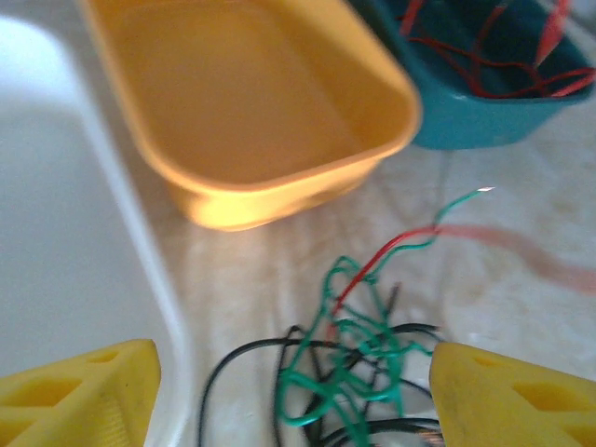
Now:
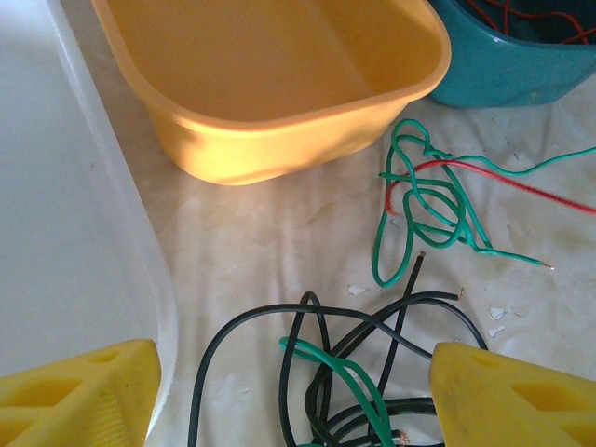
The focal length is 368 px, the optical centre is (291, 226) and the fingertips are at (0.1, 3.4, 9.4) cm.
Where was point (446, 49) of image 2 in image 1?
[418, 110]
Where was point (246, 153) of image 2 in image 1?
[245, 206]
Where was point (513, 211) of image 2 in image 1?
[485, 243]
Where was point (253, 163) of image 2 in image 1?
[251, 213]
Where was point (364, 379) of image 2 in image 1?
[351, 404]
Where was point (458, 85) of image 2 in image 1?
[434, 132]
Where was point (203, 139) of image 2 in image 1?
[207, 197]
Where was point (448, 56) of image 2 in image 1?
[420, 115]
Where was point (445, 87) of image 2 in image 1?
[423, 133]
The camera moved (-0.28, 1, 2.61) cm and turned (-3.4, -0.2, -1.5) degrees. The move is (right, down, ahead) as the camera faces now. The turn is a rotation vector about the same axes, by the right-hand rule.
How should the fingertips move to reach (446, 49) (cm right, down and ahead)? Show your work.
In image 1: (418, 110)
Lens distortion: small
Without the rotation = (418, 110) rotated by (3.4, 0.2, 1.5) degrees = (425, 89)
Parallax in y = 89 − 49 = 40 px
Pixels from centre = 89 − 226 = -137 px
Depth = (focal length × move down − pixels from centre × move ahead) ÷ parallax = (368 × 1 − (-137) × 2.61) ÷ 40 = (368 − (-357.57)) ÷ 40 = 725.57 ÷ 40 = 18.1 cm
Right of the camera = (x − centre x) × depth ÷ focal length = (446 − 291) × 18.1 ÷ 368 = 7.6 cm
Down from the camera = (y − centre y) × depth ÷ focal length = (49 − 226) × 18.1 ÷ 368 = -8.7 cm
Offset = (right, down, depth) − fingertips = (7.6, -8.7, 18.1) − (0.1, 3.4, 9.4) = (7.5, -12.1, 8.7) cm
Between the fingers? no
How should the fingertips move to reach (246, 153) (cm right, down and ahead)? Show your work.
In image 1: (245, 206)
Lens distortion: small
Without the rotation = (245, 206) rotated by (3.4, 0.2, 1.5) degrees = (247, 183)
Parallax in y = 183 − 153 = 30 px
Pixels from centre = 183 − 226 = -43 px
Depth = (focal length × move down − pixels from centre × move ahead) ÷ parallax = (368 × 1 − (-43) × 2.61) ÷ 30 = (368 − (-112.23)) ÷ 30 = 480.23 ÷ 30 = 16.0 cm
Right of the camera = (x − centre x) × depth ÷ focal length = (246 − 291) × 16.0 ÷ 368 = -2.0 cm
Down from the camera = (y − centre y) × depth ÷ focal length = (153 − 226) × 16.0 ÷ 368 = -3.2 cm
Offset = (right, down, depth) − fingertips = (-2.0, -3.2, 16.0) − (0.1, 3.4, 9.4) = (-2.1, -6.6, 6.6) cm
Between the fingers? no
